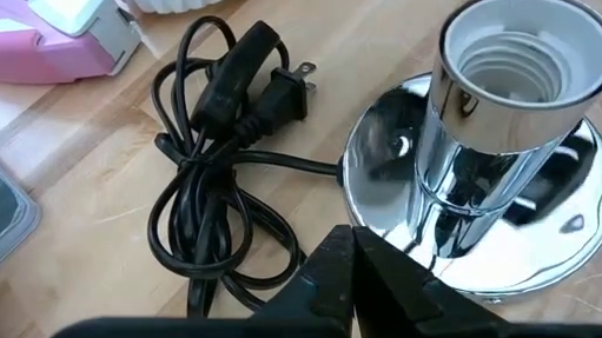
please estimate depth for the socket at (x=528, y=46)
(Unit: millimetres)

100

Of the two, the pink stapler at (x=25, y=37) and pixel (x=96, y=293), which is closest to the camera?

pixel (x=96, y=293)

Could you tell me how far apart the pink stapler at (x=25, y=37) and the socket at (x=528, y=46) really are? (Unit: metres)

0.243

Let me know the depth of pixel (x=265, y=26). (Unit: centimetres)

18.3

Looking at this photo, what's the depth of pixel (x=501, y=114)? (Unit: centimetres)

9.2

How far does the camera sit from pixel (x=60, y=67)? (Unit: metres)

0.217

